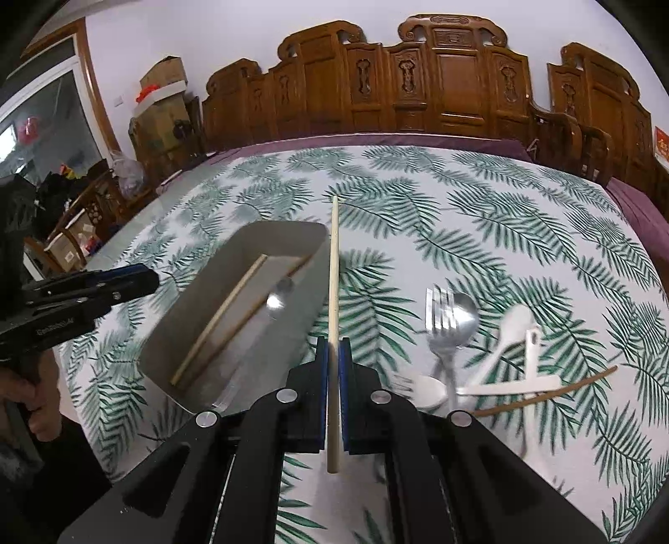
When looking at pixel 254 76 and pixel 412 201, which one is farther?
pixel 254 76

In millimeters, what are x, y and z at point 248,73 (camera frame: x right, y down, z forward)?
(-544, -1348, 1190)

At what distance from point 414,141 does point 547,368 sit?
1016 millimetres

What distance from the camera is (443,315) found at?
19.7cm

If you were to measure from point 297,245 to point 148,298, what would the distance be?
258 mm

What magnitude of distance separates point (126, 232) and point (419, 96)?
1308mm

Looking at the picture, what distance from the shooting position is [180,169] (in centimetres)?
146.0

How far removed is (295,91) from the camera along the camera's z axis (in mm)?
1163

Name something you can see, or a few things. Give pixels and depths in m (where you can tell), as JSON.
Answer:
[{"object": "thin brown wooden stick", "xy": [551, 390]}, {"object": "tablecloth", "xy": [481, 234], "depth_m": 0.284}, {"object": "shiny metal fork", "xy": [439, 318]}]

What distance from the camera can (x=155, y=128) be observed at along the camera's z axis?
1.30m

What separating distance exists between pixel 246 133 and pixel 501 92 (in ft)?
5.01

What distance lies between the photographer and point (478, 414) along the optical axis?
14.9cm

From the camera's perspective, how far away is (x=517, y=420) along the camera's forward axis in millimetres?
135

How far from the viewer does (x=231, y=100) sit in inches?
53.26

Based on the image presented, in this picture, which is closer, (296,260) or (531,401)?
(531,401)

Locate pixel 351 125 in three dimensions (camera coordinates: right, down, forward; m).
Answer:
(0.096, -0.804, 1.149)

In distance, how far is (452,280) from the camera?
244 millimetres

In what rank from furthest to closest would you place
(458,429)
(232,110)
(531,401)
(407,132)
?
(232,110), (407,132), (531,401), (458,429)
